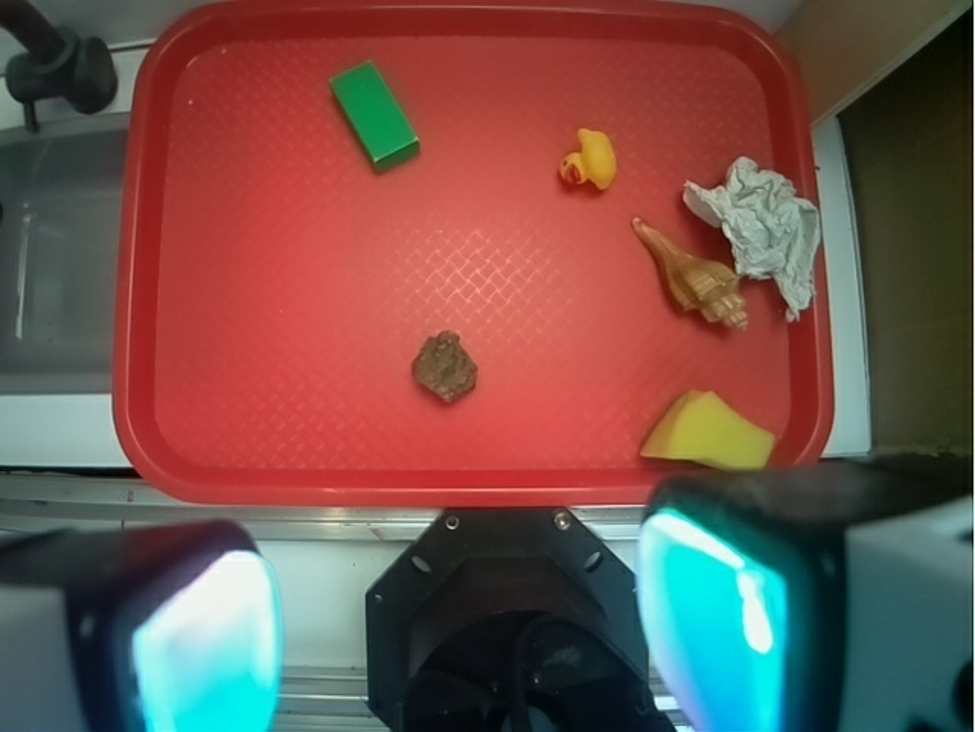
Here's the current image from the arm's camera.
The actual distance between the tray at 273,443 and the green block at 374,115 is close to 8 inches.
